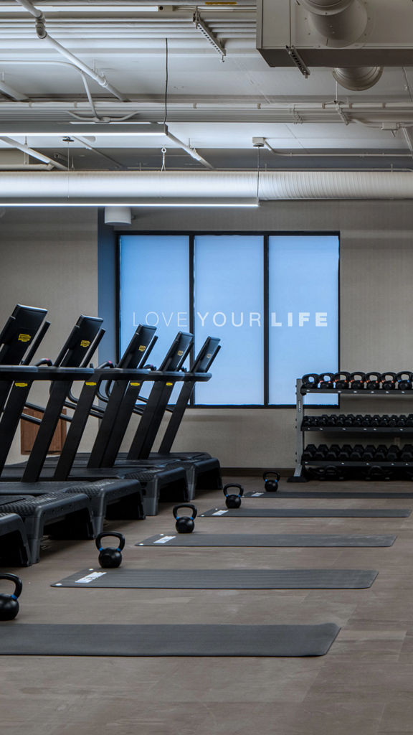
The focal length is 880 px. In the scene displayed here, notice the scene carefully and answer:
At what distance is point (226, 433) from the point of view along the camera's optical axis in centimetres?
1197

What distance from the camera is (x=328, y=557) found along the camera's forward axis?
5816 mm

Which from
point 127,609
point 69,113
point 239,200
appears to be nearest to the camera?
point 127,609

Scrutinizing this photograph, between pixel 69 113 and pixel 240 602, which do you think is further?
pixel 69 113

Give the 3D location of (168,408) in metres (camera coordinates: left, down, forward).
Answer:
(0.44, 0.48, 10.42)

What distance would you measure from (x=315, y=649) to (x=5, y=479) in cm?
487

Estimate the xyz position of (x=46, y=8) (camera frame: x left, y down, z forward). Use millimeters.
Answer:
(1165, -2614, 6453)

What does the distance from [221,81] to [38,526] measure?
16.3ft

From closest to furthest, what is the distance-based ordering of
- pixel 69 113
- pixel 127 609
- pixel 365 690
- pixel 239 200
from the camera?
pixel 365 690
pixel 127 609
pixel 69 113
pixel 239 200

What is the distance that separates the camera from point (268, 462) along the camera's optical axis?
1193cm

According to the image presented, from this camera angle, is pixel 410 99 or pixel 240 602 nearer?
pixel 240 602

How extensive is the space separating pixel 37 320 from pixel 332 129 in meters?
5.02

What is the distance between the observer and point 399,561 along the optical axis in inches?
222

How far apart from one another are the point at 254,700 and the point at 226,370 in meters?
9.14

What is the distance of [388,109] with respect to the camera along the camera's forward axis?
8461 mm

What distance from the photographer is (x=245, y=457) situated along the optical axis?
1195cm

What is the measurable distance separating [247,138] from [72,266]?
3.18 metres

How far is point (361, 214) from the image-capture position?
11.9 m

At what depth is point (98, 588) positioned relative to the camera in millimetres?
4898

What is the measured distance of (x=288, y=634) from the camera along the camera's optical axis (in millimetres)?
3889

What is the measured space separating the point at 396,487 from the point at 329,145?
4119 millimetres

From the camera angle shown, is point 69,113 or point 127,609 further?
point 69,113

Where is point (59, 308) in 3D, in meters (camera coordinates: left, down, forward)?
(2.00, -0.81, 12.05)
